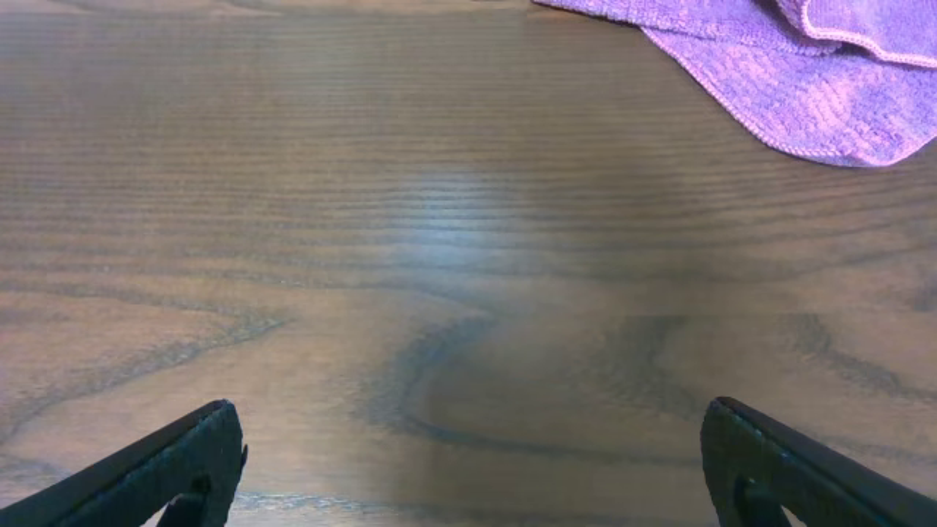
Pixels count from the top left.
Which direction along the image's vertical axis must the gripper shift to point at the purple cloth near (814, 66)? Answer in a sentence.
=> It has to go up to point at the purple cloth.
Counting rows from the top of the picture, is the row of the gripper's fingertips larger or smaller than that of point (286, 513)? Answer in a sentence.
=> The row number is smaller for the gripper's fingertips.
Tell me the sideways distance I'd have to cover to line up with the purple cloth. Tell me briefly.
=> Best guess: 17.8cm right.
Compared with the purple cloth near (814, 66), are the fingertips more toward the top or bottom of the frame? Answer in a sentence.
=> The fingertips are nearer the bottom of the frame than the purple cloth near (814, 66).
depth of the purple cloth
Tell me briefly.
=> Around 24.0cm.
